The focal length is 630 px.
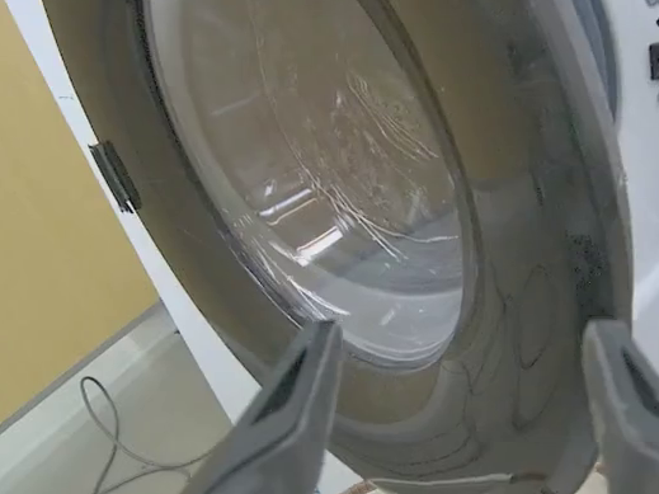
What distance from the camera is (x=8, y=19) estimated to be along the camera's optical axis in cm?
115.8

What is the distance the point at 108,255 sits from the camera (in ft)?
4.208

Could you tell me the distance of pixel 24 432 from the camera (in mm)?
1145

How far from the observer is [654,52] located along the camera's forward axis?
355mm

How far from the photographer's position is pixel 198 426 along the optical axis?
105.7cm

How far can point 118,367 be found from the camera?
4.243 ft

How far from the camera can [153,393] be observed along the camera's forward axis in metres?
1.210

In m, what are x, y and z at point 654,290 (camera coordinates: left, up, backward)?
(-0.230, -0.029, -0.409)

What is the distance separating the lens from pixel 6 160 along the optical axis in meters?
1.148

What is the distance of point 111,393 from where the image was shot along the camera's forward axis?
125.9 centimetres
